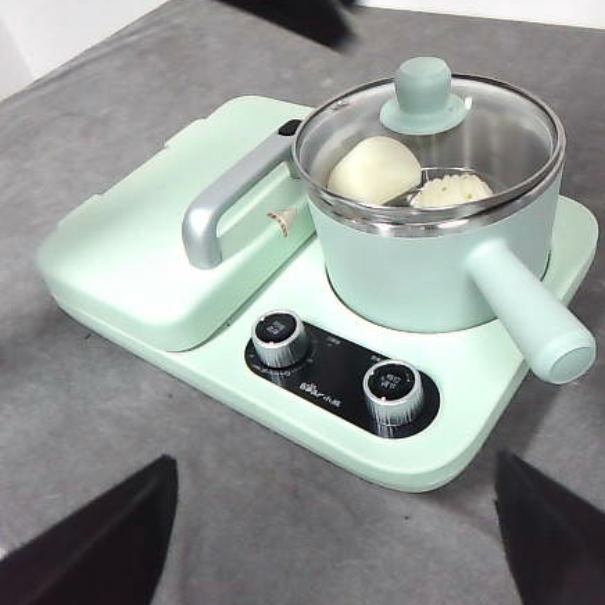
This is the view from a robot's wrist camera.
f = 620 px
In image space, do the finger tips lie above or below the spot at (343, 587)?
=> In the picture, the finger tips are above the spot at (343, 587).
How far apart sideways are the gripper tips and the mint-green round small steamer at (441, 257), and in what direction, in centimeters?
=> About 6.0 centimeters to the right.
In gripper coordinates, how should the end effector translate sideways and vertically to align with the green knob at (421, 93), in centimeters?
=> Aligning the claw with the green knob at (421, 93) in the gripper frame takes 4.8 centimeters to the right and 6.6 centimeters up.
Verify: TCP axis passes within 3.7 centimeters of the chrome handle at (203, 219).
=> No
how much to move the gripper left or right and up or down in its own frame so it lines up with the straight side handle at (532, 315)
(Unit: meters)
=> You'd move 0.097 meters to the right and 0.035 meters down.
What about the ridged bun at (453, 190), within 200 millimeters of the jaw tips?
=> No
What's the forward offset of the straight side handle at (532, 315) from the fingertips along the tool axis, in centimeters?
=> I'd say 18.2 centimeters.
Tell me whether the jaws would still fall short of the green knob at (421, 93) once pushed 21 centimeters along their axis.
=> Yes
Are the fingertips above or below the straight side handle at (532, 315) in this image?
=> The fingertips appear below the straight side handle at (532, 315) in the image.
